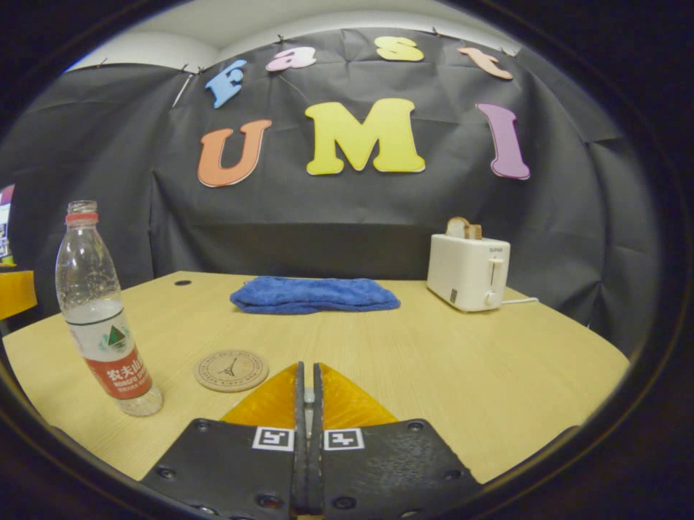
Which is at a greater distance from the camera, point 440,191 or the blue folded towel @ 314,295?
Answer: Point 440,191 is more distant.
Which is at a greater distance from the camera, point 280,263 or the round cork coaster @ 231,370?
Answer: Point 280,263 is more distant.
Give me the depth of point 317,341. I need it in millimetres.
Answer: Looks like 310 mm.
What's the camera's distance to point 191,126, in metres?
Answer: About 0.681 m from the camera.
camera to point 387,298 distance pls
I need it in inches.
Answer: About 18.6 in.
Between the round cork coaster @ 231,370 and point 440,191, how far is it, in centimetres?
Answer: Approximately 64.8 cm.
